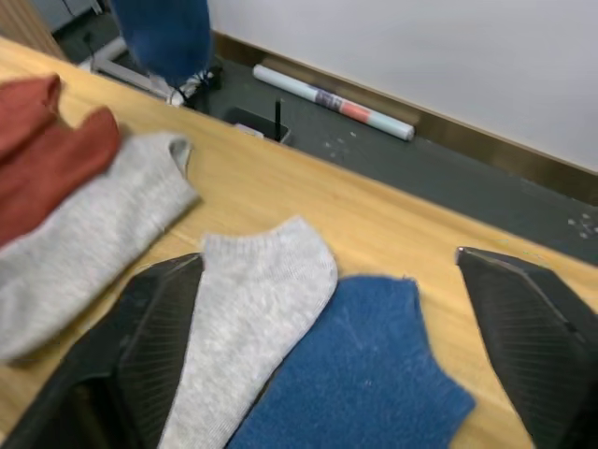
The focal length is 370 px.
Is the separation between point (x=357, y=423) and the camera under 3 inches? Reply YES or NO. NO.
Tell me the distance from the viewpoint to point (x=419, y=245). 8.9 inches.
Point to a tube, then give the depth in inches. (x=332, y=99), 46.5 inches
